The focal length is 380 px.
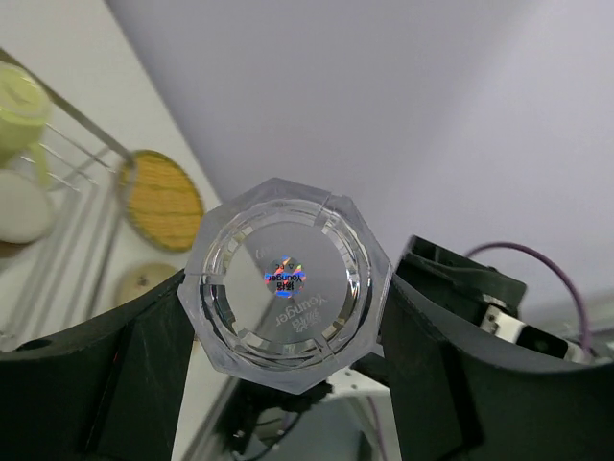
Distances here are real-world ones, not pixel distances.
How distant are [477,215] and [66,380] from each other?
78.1 cm

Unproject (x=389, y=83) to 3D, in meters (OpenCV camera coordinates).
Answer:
(0.152, -0.269, 0.673)

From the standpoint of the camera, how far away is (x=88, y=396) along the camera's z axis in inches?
2.80

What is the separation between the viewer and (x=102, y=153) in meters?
0.549

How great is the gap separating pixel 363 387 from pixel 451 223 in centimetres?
37.2

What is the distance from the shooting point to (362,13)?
63.9 centimetres

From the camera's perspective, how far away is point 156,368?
0.103m

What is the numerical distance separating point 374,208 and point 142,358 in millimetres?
714

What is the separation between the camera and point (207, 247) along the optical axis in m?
0.128

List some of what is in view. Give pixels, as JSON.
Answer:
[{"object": "clear glass", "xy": [286, 283]}]

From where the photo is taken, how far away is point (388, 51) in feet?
2.142

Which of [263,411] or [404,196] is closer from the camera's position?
[263,411]

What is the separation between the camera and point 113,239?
0.518m

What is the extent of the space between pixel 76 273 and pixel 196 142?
0.426 metres

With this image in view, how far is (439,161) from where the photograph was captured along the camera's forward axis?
713 millimetres

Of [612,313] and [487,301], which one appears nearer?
[487,301]

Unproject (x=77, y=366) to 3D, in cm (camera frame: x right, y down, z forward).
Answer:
(-4.2, 2.4, 6.8)

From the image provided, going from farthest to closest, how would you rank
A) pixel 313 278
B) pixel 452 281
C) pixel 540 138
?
pixel 540 138, pixel 452 281, pixel 313 278
